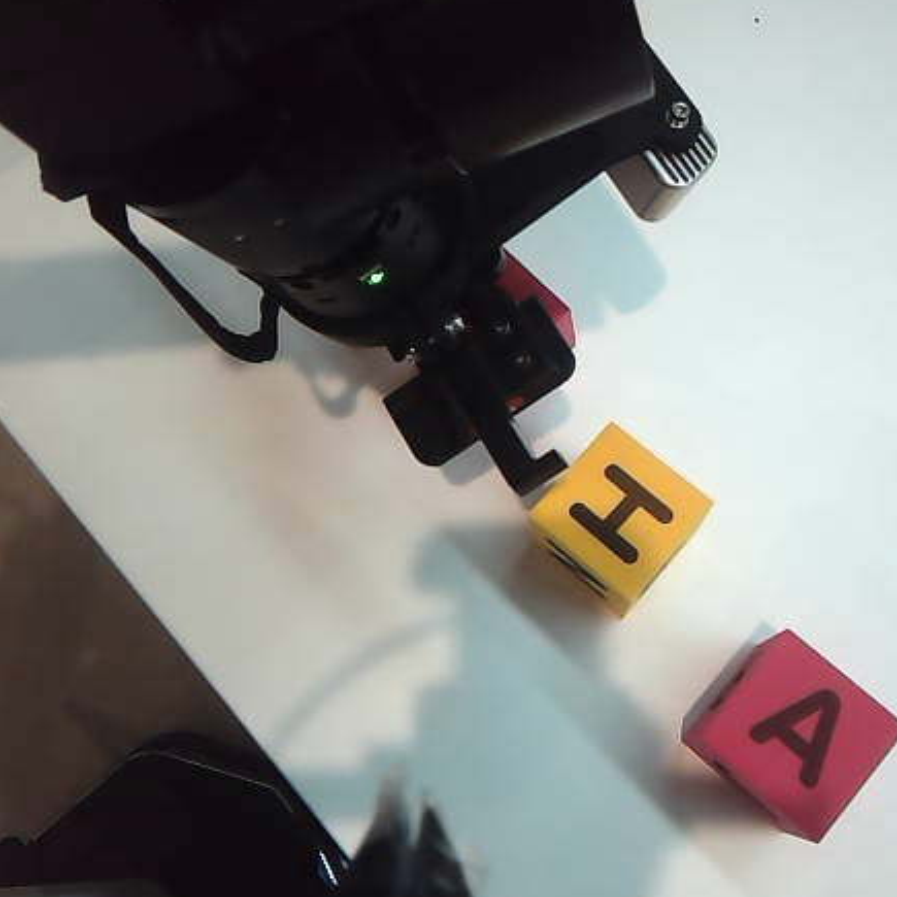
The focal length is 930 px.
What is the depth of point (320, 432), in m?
0.418
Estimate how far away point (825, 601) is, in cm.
38.4
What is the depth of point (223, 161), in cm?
17.0
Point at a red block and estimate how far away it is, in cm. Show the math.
Pixel: (792, 733)
Endpoints: (745, 789), (840, 672)
Size in pixels = √((840 − 745)² + (789 − 672)²) = 151 px
True size ≈ 5.2 cm
Depth = focal length × true size ÷ size in pixels = 930 × 5.2 ÷ 151 = 32.0 cm
